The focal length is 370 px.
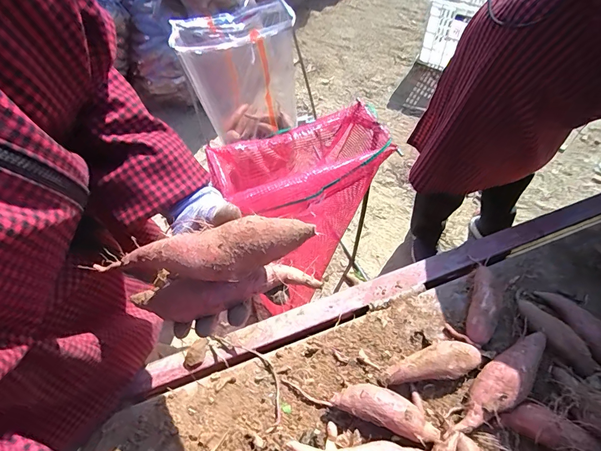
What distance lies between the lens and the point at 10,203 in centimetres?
22.3

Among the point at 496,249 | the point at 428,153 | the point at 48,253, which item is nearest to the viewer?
the point at 48,253

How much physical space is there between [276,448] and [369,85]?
1799 mm

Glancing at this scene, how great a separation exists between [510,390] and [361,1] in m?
2.442

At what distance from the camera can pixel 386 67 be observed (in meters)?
1.972

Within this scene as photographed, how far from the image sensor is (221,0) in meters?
1.525

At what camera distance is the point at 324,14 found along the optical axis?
2.207 m

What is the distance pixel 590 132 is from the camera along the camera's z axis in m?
1.719

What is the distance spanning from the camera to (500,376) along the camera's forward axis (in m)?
0.510

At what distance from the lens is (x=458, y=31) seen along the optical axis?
1.634 meters

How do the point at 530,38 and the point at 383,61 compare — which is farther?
the point at 383,61

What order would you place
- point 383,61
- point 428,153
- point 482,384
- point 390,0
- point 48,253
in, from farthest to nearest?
point 390,0 > point 383,61 > point 428,153 > point 482,384 > point 48,253

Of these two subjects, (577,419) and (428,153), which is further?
(428,153)

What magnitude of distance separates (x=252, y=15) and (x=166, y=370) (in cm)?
105.9

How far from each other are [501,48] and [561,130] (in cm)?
24.1

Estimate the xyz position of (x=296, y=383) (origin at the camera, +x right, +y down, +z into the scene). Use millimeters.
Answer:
(-6, 237, 549)

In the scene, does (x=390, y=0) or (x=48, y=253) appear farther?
(x=390, y=0)

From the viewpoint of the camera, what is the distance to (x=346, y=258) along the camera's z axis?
55.42 inches

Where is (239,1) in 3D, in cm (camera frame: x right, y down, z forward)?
(-26.1, -96.5, 157.6)

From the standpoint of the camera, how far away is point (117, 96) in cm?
36.4

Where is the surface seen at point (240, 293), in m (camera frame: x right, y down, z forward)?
(-0.055, 0.062, 0.332)

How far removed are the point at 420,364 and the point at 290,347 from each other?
19.5 cm

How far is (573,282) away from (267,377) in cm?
53.9
